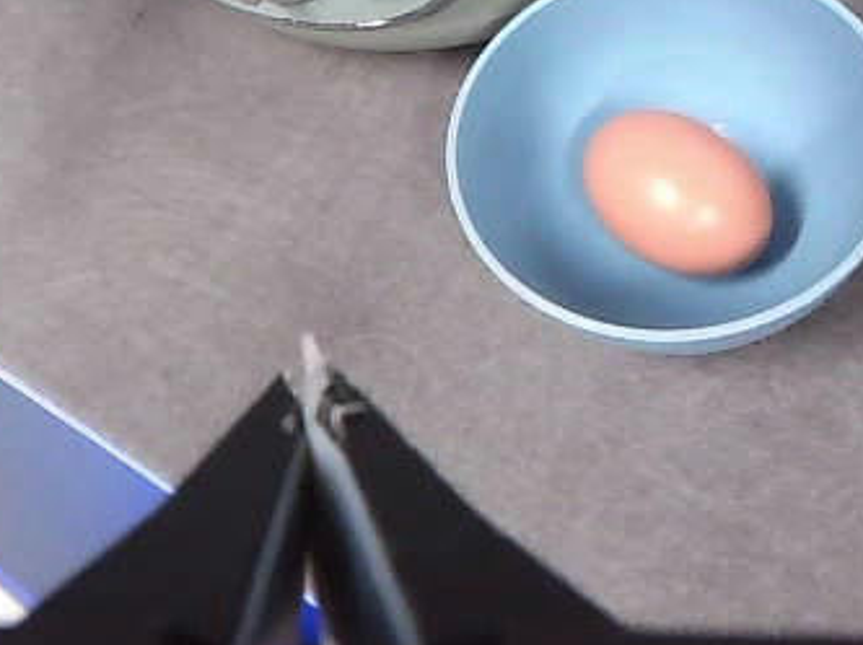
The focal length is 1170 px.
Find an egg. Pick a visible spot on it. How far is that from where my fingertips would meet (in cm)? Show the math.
Where the fingertips would meet: pixel (312, 400), depth ≈ 13.4 cm
Egg: pixel (672, 192), depth ≈ 33.1 cm
Forward = object depth - fingertip depth = 33.1 - 13.4 = 19.7 cm
Right of the fingertips ≈ 10.1 cm
Down from the fingertips ≈ -2.1 cm
Distance = √(forward² + right² + down²) = √(19.7² + 10.1² + (-2.1)²) = 22.2 cm
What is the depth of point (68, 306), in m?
0.423
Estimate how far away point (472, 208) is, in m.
0.338
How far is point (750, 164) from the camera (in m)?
0.334
